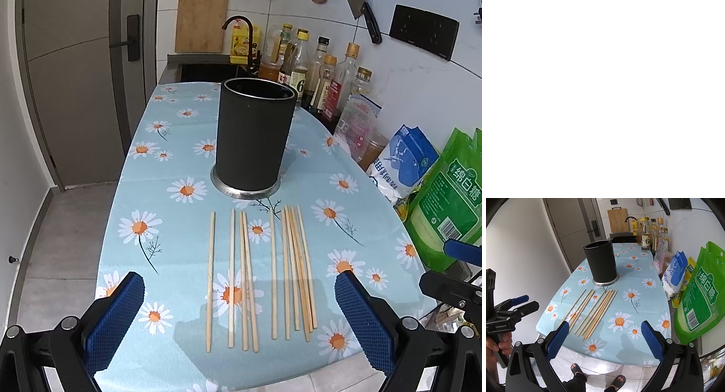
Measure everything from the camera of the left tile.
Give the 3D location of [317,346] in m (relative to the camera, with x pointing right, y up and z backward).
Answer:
(0.084, -0.164, -0.211)

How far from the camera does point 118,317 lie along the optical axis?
7.7cm

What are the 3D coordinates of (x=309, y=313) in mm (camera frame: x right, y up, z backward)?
(78, -135, -240)

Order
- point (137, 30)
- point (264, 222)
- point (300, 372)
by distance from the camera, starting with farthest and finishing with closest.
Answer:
point (137, 30) > point (264, 222) > point (300, 372)

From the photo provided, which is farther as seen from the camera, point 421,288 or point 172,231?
point 172,231

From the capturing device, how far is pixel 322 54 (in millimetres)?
582

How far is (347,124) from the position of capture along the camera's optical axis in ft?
1.523

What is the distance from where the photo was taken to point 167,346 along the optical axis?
0.199 meters

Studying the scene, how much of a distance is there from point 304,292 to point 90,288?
4.103ft

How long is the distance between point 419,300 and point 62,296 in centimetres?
150.5

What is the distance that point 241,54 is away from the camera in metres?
1.118

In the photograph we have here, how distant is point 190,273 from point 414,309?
0.319 metres

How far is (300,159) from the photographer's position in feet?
1.576

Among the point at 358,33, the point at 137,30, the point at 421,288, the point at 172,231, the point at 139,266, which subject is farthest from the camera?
the point at 137,30

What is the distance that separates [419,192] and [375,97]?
0.862 ft

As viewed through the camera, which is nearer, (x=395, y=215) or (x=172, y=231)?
(x=172, y=231)

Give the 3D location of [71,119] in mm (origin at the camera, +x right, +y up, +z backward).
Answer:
(-1112, 518, -1201)

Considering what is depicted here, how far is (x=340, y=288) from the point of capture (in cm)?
10.2

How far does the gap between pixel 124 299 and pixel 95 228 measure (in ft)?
5.089

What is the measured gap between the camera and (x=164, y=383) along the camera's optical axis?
0.167 metres

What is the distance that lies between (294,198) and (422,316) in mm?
286

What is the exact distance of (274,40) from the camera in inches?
26.95

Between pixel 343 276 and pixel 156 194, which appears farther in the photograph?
pixel 156 194
